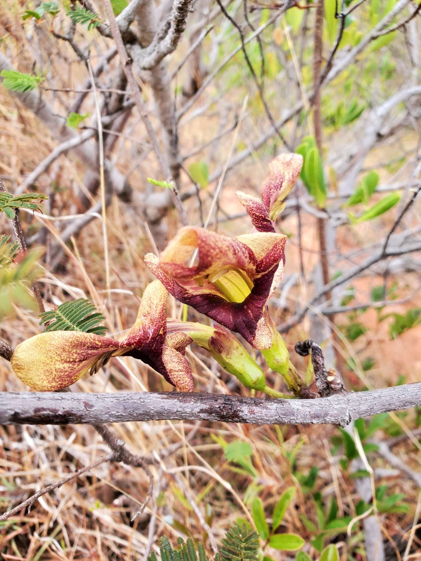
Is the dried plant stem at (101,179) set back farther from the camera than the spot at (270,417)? yep
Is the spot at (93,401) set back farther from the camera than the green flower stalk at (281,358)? nope
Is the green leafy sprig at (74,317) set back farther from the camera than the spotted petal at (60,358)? yep
